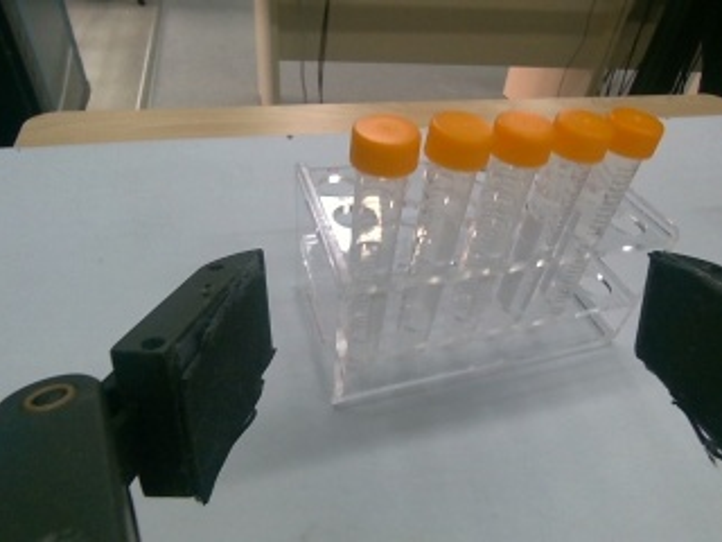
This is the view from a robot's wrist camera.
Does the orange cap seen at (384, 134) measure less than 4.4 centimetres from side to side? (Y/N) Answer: Y
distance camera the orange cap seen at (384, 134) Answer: 14.3 centimetres
